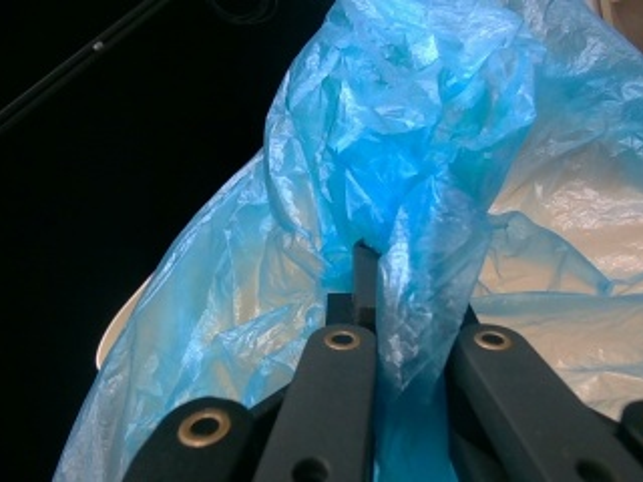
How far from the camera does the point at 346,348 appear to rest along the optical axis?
0.072 meters

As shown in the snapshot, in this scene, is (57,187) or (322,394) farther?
(57,187)

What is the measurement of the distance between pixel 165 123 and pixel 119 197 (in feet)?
0.796

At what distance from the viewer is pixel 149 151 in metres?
1.239

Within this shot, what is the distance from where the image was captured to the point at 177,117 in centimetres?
124.5

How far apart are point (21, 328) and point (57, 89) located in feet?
2.138

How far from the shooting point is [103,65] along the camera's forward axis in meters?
1.094

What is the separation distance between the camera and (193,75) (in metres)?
1.218

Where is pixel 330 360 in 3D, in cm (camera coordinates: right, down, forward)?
(0.2, 1.9, 6.9)

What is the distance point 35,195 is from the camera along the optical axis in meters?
1.142

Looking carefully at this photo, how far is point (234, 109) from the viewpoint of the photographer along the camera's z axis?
1.334 meters

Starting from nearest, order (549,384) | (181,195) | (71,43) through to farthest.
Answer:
1. (549,384)
2. (71,43)
3. (181,195)

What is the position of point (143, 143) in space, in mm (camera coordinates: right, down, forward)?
(-481, -265, 1223)

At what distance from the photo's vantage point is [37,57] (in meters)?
1.037

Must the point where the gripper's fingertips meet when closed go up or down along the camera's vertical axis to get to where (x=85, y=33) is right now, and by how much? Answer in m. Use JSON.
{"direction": "up", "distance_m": 0.494}

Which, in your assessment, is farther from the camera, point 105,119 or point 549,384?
point 105,119

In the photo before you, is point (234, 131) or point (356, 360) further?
point (234, 131)

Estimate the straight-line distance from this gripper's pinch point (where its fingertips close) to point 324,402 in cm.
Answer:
5.7

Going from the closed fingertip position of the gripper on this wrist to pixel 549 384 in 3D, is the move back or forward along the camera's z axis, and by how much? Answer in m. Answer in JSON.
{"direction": "back", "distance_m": 0.053}

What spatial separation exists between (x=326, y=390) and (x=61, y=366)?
153.0cm

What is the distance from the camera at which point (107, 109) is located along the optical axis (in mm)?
1140

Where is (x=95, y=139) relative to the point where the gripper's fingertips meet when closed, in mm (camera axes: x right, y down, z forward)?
(-592, -266, 1044)

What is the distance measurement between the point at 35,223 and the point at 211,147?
49.8 centimetres

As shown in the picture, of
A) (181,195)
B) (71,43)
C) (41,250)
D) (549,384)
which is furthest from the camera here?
(181,195)

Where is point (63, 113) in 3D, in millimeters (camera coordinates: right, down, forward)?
(-621, -308, 1096)

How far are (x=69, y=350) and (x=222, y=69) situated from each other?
93.8cm

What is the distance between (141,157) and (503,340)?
4.262 ft
